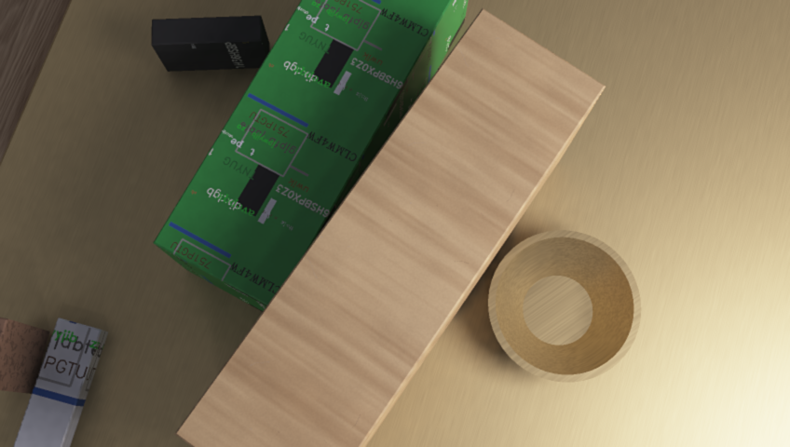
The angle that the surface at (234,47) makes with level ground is 90 degrees.
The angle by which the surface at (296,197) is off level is 0 degrees.
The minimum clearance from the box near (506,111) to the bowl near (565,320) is 0.5 cm.
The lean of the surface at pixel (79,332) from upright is 90 degrees.
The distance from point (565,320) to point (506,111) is 15.6 cm.
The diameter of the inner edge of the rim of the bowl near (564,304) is 7.6 cm.
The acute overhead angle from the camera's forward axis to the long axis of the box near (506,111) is 33 degrees.
